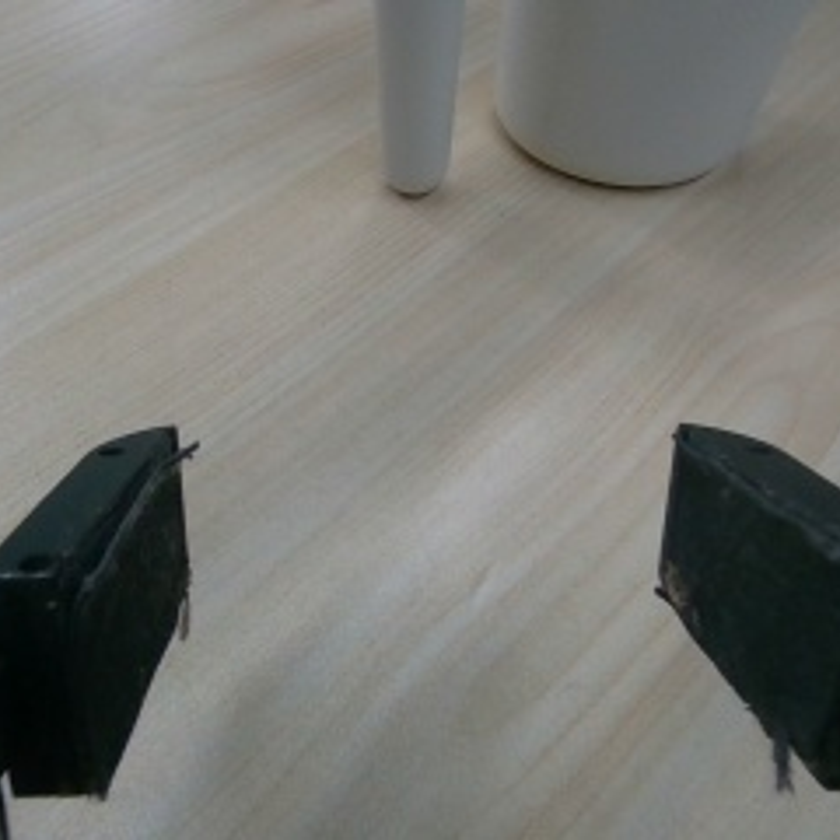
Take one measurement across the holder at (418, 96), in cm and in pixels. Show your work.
Real span ≈ 1.7 cm
Opposite edges: (383, 99), (453, 99)
Span in the image = 453 - 383 = 70 px
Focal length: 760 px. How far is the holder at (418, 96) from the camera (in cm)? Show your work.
Distance = focal length · real span / span in the image = 760 · 1.7 / 70 = 18.5 cm
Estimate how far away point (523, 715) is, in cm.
12.1
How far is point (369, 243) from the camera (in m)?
0.189
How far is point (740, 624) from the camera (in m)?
0.078
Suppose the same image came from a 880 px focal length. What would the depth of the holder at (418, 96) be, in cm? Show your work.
Distance = focal length · real span / span in the image = 880 · 1.7 / 70 = 21.4 cm
